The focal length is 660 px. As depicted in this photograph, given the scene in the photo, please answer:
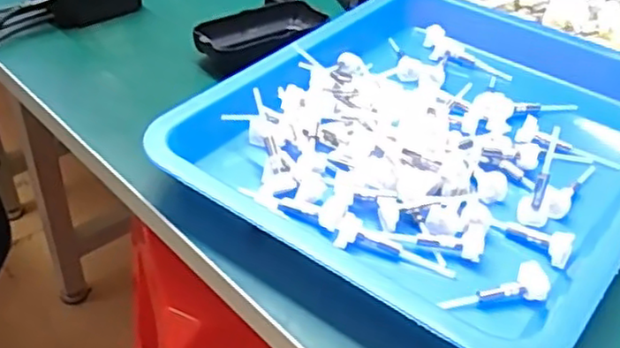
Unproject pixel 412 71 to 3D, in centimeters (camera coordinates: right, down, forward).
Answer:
(7.9, -7.9, 51.3)

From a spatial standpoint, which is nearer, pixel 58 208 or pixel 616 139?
pixel 616 139

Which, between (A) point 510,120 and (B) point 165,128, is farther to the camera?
(A) point 510,120

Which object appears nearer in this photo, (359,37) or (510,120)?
(510,120)

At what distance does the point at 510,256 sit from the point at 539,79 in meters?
0.214

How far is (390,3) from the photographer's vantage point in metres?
0.565

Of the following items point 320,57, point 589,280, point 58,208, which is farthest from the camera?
point 58,208

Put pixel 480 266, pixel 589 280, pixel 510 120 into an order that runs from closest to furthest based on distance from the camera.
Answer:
pixel 589 280, pixel 480 266, pixel 510 120

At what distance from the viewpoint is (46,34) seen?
0.546m

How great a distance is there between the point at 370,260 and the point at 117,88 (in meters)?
0.248

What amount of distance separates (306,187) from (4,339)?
986 millimetres

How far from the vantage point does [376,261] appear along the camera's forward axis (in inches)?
14.31

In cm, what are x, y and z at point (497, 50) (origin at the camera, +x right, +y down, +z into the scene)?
(15.3, -10.1, 55.1)

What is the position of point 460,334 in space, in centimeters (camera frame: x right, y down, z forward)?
(6.6, 7.1, 29.3)

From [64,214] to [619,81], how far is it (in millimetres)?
951

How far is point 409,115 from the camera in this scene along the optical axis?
1.445 feet

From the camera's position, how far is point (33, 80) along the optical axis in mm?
481

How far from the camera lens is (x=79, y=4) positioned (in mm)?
554

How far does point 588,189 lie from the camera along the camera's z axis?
16.64 inches

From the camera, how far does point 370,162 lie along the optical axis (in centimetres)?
40.7

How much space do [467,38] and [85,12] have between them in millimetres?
325

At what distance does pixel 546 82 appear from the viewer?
52.9 centimetres

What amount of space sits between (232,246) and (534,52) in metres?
0.317
